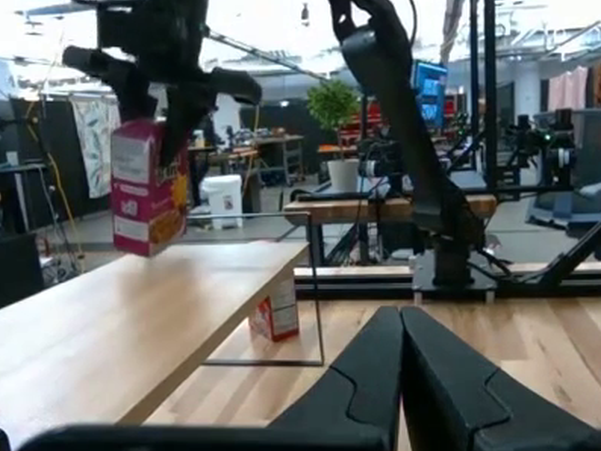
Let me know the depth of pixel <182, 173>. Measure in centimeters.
~52.8 centimeters

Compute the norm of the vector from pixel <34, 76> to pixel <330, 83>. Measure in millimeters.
~4151 millimeters

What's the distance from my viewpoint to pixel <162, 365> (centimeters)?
~27.5 centimeters

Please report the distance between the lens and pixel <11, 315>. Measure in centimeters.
~38.7 centimeters

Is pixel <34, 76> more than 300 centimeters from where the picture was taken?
yes

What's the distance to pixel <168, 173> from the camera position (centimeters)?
~50.3 centimeters

